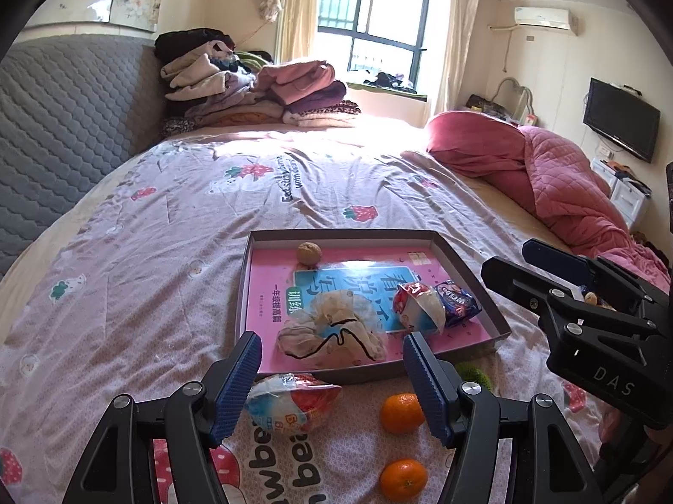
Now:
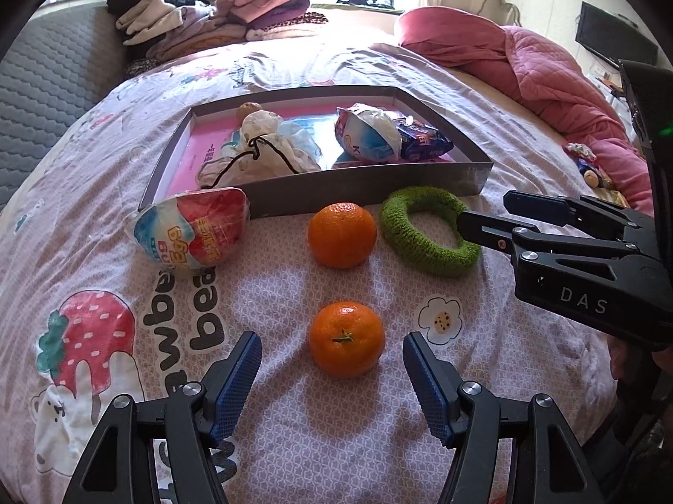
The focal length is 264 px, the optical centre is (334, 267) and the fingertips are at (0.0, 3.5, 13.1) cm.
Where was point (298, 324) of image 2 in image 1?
[371, 470]
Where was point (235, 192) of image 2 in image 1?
[336, 389]
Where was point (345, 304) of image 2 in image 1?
[404, 460]
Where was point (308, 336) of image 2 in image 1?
[381, 480]
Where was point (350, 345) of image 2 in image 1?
[410, 487]
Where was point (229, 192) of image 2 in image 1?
[332, 390]
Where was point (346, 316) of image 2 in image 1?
[408, 471]
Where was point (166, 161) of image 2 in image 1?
[240, 304]
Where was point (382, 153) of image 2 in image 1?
[431, 334]
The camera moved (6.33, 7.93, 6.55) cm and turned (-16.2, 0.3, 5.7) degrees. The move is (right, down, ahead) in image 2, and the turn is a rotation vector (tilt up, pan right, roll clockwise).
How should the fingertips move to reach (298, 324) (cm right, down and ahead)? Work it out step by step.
In image 1: (371, 470)
Lens distortion: too large to triangulate
Depth ≈ 14.2 cm
Right of the camera = (x - centre x) * depth / focal length = (298 - 334) * 14.2 / 264 = -1.9 cm
Down from the camera = (y - centre y) * depth / focal length = (324 - 267) * 14.2 / 264 = 3.1 cm
Offset = (right, down, depth) - fingertips = (-1.9, 3.1, 14.2) - (0.0, 3.5, 13.1) = (-1.9, -0.4, 1.1) cm
Between the fingers? maybe
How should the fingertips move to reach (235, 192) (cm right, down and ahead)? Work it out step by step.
In image 1: (336, 389)
Lens distortion: too large to triangulate
Depth ≈ 13.9 cm
Right of the camera ≈ -5.7 cm
Down from the camera ≈ -4.3 cm
Offset = (right, down, depth) - fingertips = (-5.7, -4.3, 13.9) - (0.0, 3.5, 13.1) = (-5.7, -7.8, 0.8) cm
Between the fingers? no
